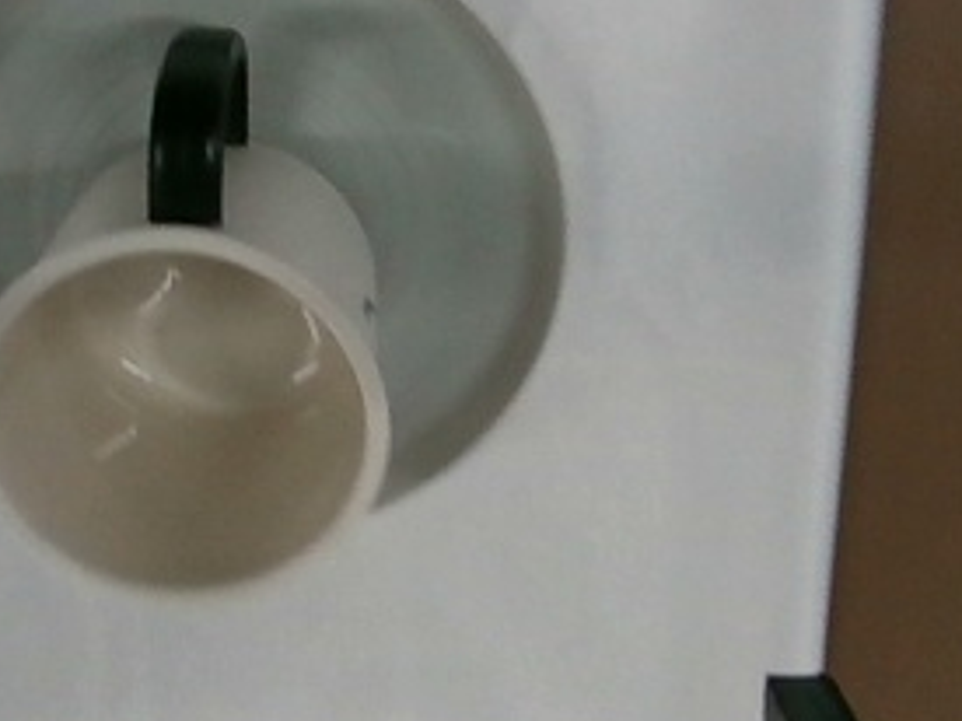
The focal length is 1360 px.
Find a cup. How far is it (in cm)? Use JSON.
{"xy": [173, 390], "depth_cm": 39.0}
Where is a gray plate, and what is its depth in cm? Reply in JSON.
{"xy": [383, 82], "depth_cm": 35.7}
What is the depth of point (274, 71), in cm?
35.6
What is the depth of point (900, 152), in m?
0.374
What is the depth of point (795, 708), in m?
0.139
